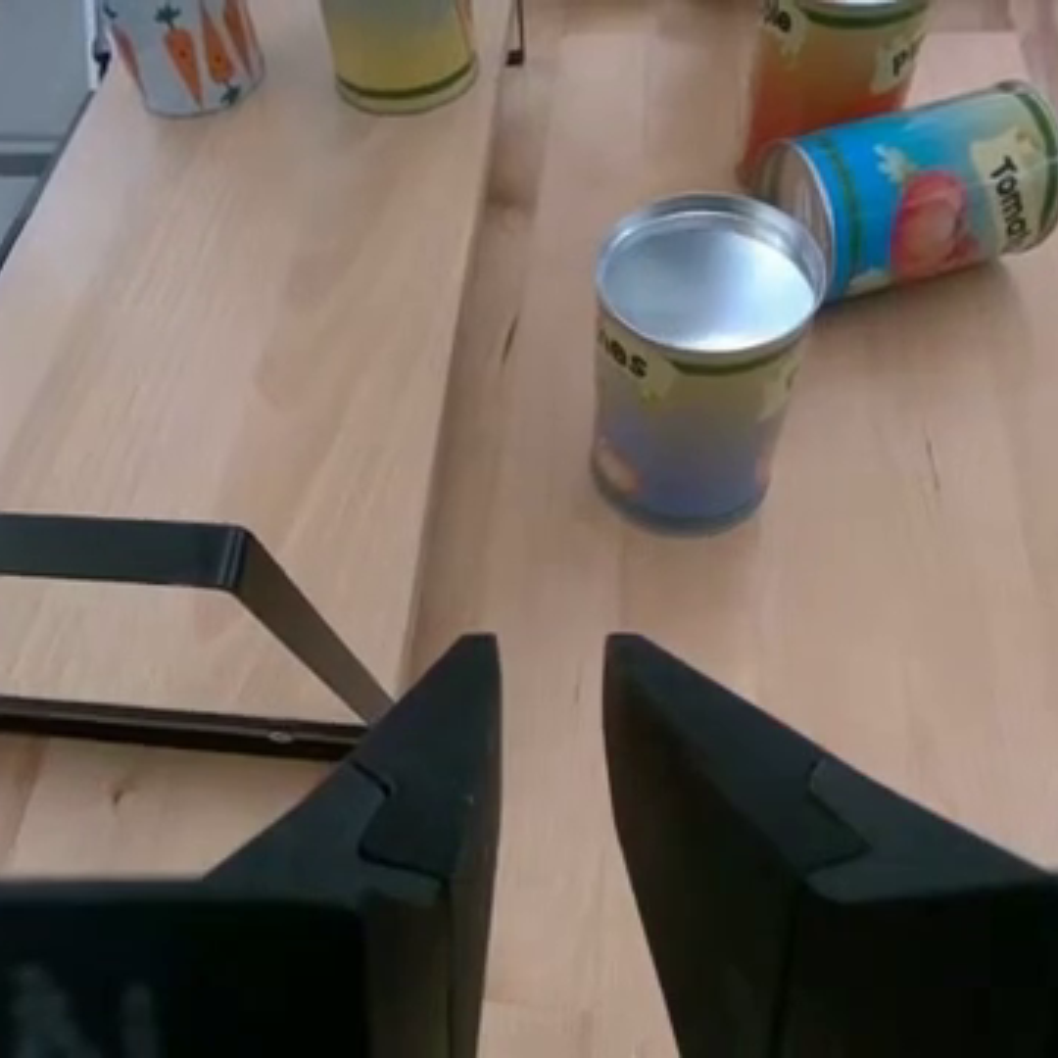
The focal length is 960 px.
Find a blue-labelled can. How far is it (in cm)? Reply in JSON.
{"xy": [918, 192], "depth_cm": 35.0}
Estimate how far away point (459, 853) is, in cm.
6.2
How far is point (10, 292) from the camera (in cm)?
38.5
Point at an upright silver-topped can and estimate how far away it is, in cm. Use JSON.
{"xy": [703, 360], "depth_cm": 27.0}
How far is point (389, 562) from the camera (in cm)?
30.1
